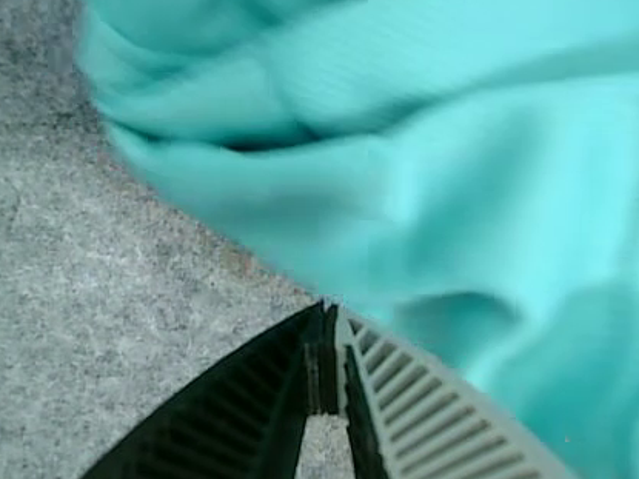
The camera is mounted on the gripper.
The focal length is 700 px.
From this vantage point, how far off is the bunched teal cloth at (x=568, y=127)? Answer in mm. Tell me briefly. -> About 122 millimeters.
The spot at (x=610, y=176) vs the spot at (x=168, y=285): is the first one nearer the camera? -> Yes
Depth of the spot at (x=33, y=415) from the viewer? Answer in mm. Tell me briefly. -> 177 millimeters or so.
Would you say the spot at (x=191, y=2) sits under 200 millimeters away from the camera? -> Yes
Which has the lower depth value, the spot at (x=200, y=14) or the spot at (x=99, y=221)? Answer in a sentence. -> Pretty sure it's the spot at (x=200, y=14).
Give the depth of the spot at (x=607, y=264) relative to the camera. Answer in mm. Tell me briefly. -> About 130 millimeters.
